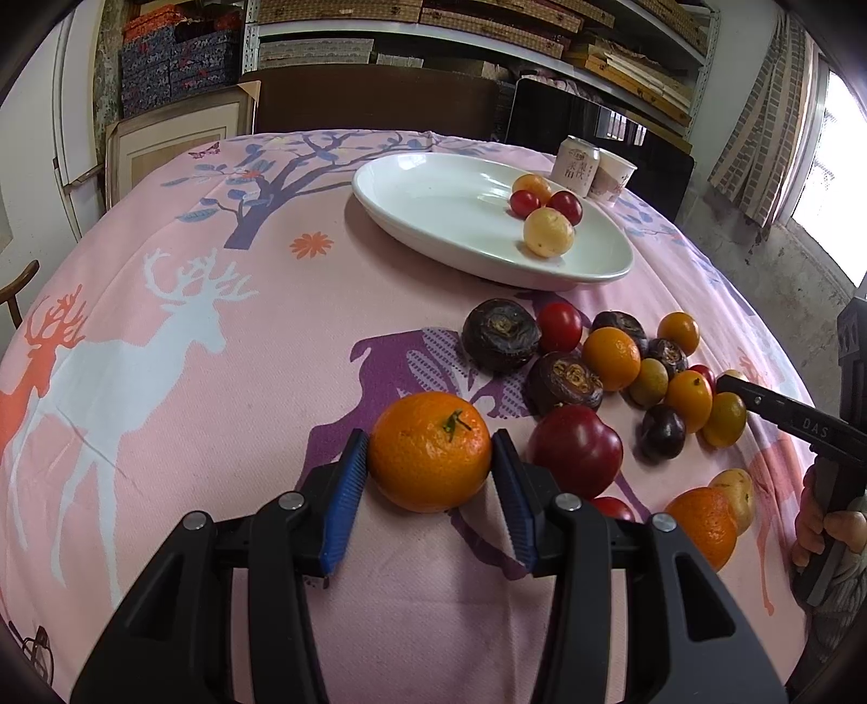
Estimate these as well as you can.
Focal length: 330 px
The true width of the large orange at <428, 450> is 4.2 cm.
The distance between the lens and the small red tomato at <558, 321> is 17.8 cm.
The small red tomato at <558, 321> and the smaller orange fruit at <609, 353> are 3.5 cm apart.
The actual distance between the white plate at <444, 206> and the large orange at <428, 450> is close to 25.3 cm.
In this image, the depth of the smaller orange fruit at <609, 353> is roughly 16.2 cm.
